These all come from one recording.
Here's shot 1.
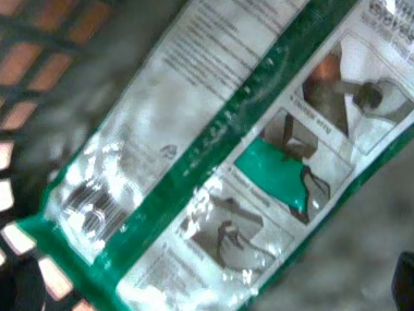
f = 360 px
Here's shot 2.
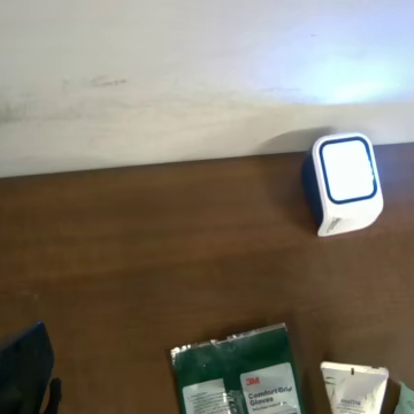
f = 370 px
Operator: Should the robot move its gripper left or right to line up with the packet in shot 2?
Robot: Right
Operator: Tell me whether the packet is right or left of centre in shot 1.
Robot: Right
